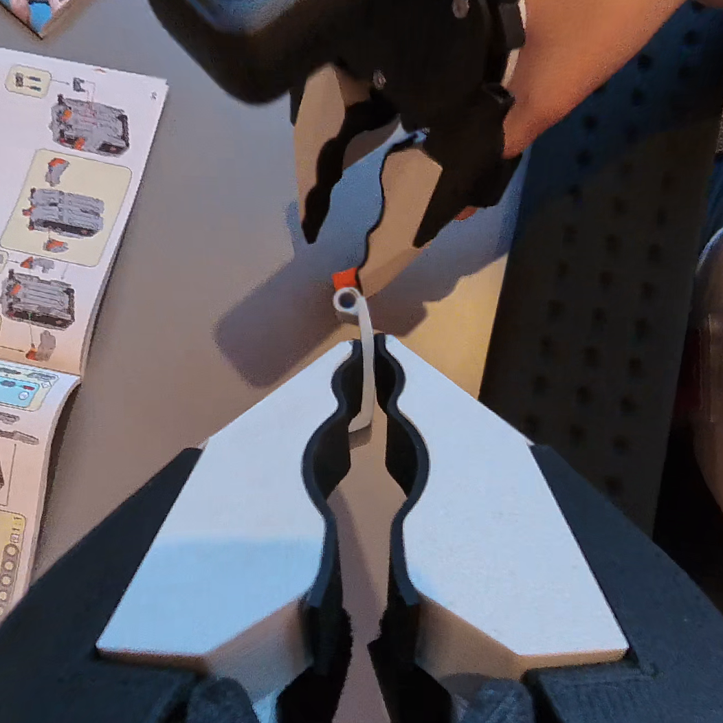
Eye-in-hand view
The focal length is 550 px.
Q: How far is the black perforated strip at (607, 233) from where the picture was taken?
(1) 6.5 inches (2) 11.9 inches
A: 2
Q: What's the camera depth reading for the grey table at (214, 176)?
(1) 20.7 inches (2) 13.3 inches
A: 2
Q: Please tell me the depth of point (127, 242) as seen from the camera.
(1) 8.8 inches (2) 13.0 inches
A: 2
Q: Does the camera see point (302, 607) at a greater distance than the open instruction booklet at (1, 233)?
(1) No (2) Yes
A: 1
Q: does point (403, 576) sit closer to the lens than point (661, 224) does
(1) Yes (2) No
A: 1
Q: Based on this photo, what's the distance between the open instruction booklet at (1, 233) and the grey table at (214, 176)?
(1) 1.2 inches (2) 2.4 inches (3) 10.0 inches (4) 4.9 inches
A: 4
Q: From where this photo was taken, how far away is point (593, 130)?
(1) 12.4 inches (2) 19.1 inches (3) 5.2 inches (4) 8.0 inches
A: 1
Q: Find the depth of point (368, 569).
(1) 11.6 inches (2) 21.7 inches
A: 1
